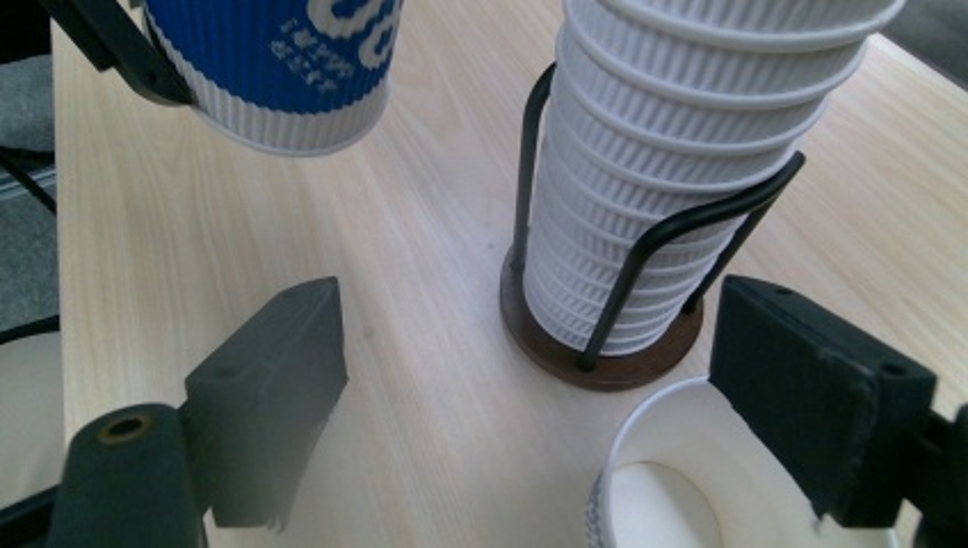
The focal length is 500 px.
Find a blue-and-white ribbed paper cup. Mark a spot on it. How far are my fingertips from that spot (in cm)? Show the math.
Where the fingertips would meet: pixel (522, 302), depth ≈ 11.2 cm
Blue-and-white ribbed paper cup: pixel (279, 62), depth ≈ 13.2 cm
Ahead = object depth − fingertip depth = 13.2 − 11.2 = 2.0 cm
Right of the fingertips ≈ -6.3 cm
Down from the fingertips ≈ -6.3 cm
Total distance = √(ahead² + right² + down²) = √(2.0² + (-6.3)² + (-6.3)²) = 9.1 cm
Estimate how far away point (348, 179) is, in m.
0.319
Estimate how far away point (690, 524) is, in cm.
21.7
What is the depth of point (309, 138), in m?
0.158
